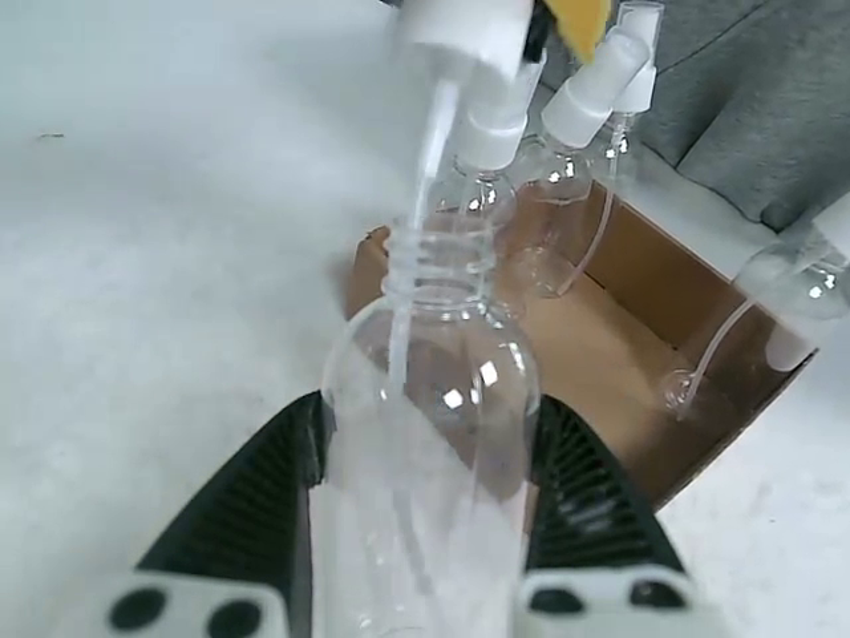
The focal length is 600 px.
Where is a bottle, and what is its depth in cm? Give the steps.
Pixel: (429, 459)
Edges: (330, 424), (535, 427)
Apparent span = √((535 - 330)² + (427 - 424)²) = 205 px
True span ≈ 4.4 cm
Depth = focal length × true span / apparent span = 600 × 4.4 / 205 = 12.9 cm
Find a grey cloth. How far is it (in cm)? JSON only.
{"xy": [748, 118], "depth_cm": 34.1}
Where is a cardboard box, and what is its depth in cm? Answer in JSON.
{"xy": [632, 322], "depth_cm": 33.6}
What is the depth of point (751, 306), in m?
0.25
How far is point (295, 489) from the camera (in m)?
0.10
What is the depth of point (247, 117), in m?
0.40
